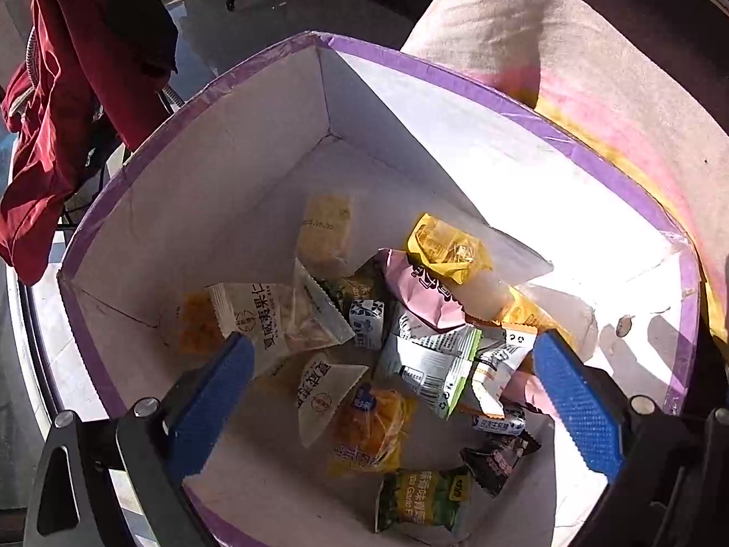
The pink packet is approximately 28 millimetres in width.
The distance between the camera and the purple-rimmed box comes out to 191 millimetres.
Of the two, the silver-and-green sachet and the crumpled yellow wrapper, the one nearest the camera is the silver-and-green sachet.
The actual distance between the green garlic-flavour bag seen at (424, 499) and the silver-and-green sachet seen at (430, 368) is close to 92 millimetres.
